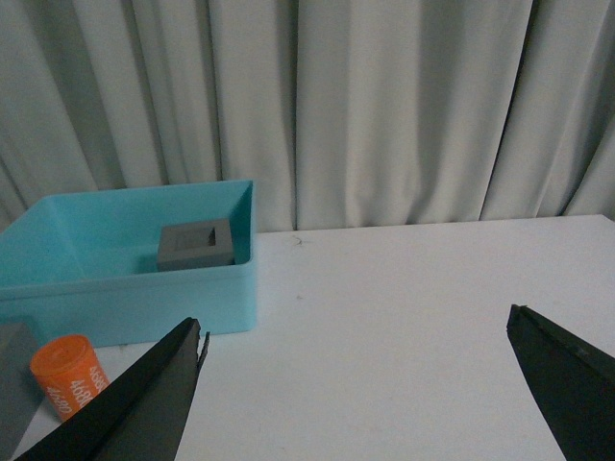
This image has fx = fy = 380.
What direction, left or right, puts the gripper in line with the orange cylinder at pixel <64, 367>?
To grasp the orange cylinder at pixel <64, 367>, the jaws have to slide left.
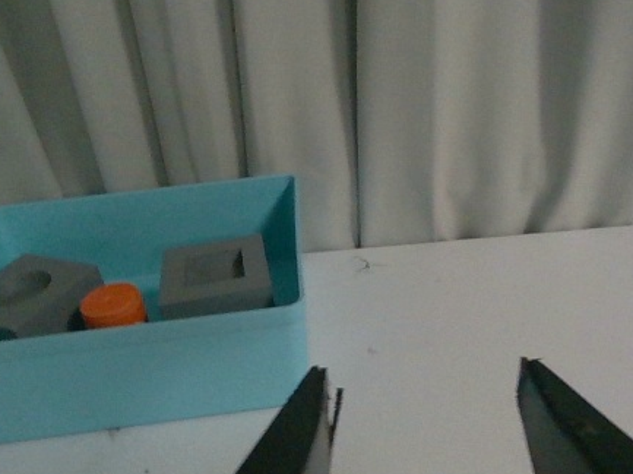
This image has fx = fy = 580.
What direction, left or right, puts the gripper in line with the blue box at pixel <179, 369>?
To grasp the blue box at pixel <179, 369>, the jaws have to slide left.
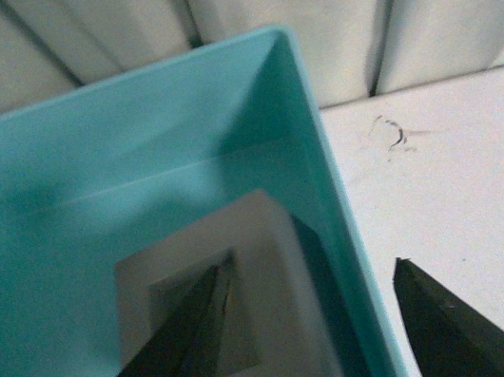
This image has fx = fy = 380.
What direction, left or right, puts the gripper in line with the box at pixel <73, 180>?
To grasp the box at pixel <73, 180>, the jaws have to slide left.
